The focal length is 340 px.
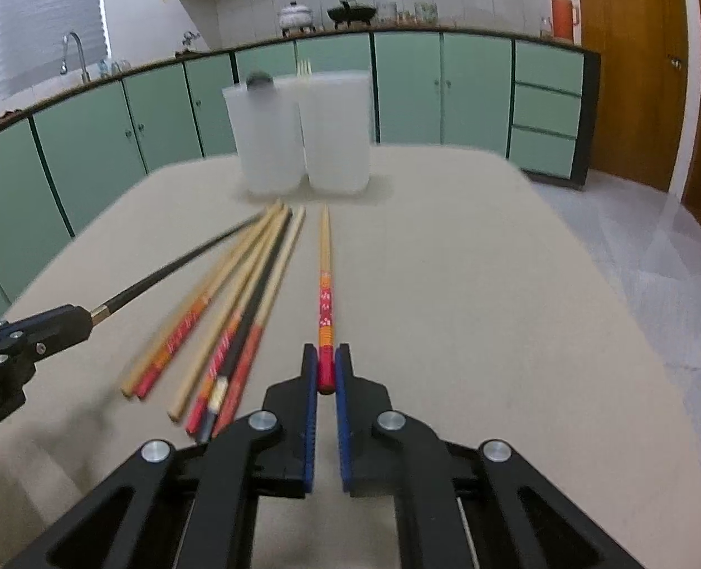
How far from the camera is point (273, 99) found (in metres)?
0.29

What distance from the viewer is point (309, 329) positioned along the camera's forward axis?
0.20 metres

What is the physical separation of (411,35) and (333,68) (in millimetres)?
484

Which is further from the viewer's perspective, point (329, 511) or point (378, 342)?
point (378, 342)

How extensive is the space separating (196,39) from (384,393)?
2777mm

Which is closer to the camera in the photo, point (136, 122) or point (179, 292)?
point (179, 292)

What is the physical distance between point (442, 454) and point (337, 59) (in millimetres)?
1976

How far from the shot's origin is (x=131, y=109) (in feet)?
3.97

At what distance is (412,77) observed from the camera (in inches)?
59.69

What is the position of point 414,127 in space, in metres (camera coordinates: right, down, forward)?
(0.360, -0.846, 1.693)

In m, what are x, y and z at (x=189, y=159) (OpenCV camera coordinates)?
(-0.898, -0.704, 1.681)

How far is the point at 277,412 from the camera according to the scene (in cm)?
8.5

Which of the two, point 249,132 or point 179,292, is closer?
point 179,292

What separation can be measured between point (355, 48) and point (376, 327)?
1827 millimetres

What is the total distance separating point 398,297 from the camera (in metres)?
0.22

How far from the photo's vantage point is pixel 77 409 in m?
0.15

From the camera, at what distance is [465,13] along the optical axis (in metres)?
1.54

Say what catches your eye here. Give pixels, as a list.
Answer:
- patterned chopstick (324, 292)
